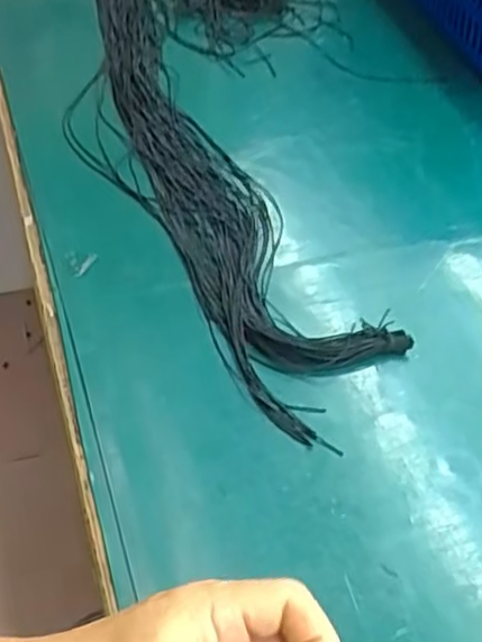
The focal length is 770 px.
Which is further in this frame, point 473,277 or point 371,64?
point 371,64

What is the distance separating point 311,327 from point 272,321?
0.091 ft

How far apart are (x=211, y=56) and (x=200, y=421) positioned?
0.449 meters

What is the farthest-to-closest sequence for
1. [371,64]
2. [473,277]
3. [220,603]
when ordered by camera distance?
1. [371,64]
2. [473,277]
3. [220,603]

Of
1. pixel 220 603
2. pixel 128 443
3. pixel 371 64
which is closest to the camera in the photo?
pixel 220 603

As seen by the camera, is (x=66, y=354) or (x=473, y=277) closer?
(x=66, y=354)

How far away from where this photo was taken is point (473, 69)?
2.544ft

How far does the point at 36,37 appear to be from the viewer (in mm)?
1096

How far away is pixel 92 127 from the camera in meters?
0.711

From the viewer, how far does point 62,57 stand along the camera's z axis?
1.091 m

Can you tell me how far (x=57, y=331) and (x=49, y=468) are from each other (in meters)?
0.855

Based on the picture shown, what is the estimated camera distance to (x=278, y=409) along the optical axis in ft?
1.614

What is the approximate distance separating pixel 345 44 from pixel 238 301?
387mm

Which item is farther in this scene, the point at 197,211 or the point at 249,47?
the point at 249,47

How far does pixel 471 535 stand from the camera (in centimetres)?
44.2

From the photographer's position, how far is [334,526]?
0.440 m

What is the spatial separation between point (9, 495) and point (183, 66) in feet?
2.793

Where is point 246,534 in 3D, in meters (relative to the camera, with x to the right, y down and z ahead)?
(0.003, 0.122, 0.428)

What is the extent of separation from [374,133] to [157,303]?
28.0cm

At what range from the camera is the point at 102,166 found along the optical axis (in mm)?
648

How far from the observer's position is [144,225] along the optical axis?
615 millimetres

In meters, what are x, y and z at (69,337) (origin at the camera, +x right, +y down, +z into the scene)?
(-0.122, 0.012, 0.536)

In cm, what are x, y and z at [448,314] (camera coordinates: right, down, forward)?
(14.8, -0.3, 56.6)
